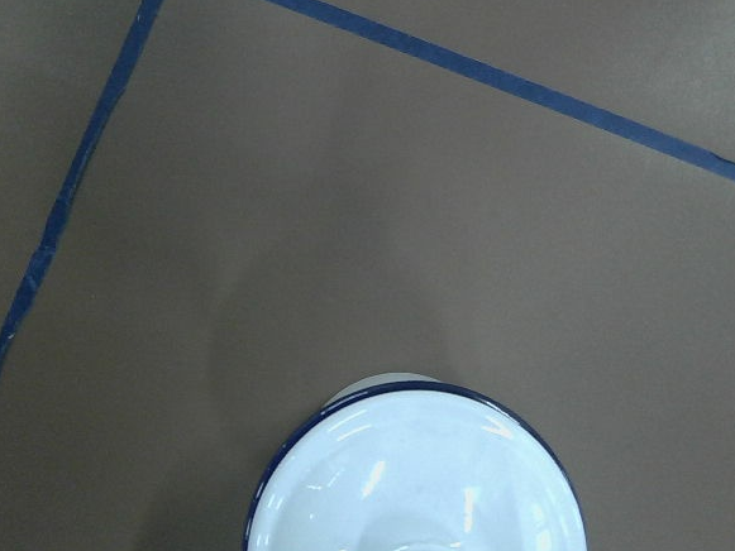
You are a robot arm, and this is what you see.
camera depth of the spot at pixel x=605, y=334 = 11.4 in
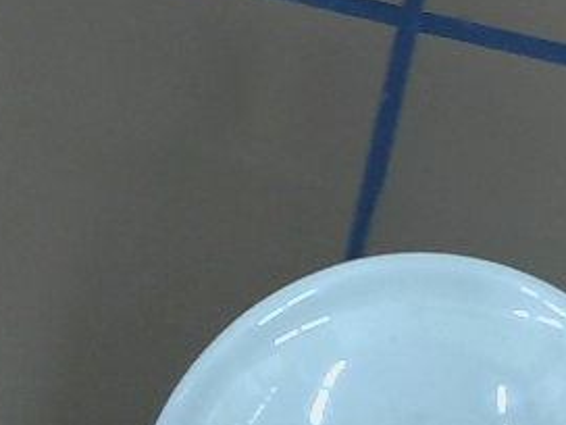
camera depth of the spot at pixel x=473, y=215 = 16.1 in
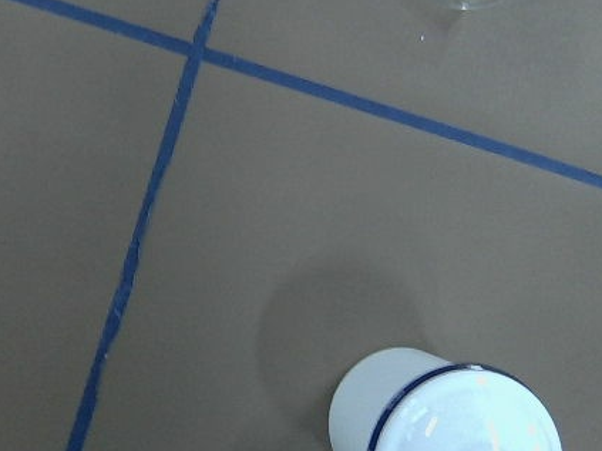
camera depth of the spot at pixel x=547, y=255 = 18.6 in
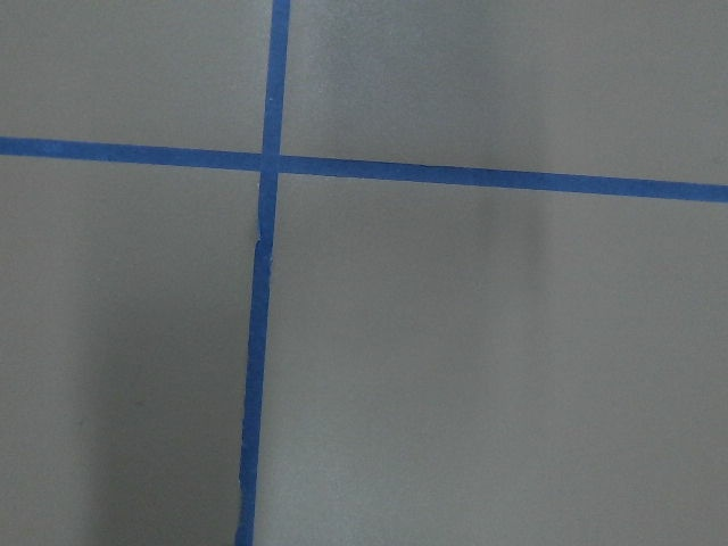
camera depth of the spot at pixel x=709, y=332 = 12.1 in
